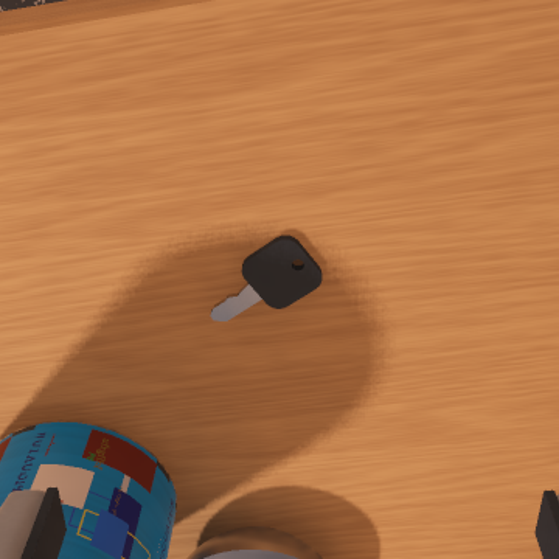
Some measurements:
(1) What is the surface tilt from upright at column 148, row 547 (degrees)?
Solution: 0
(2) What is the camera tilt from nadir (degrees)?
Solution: 31
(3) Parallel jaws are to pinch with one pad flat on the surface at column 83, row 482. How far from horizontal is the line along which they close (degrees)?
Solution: 0
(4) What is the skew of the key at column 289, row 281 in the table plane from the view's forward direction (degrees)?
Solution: 50
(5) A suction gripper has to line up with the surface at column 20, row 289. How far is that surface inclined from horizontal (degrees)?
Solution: 0
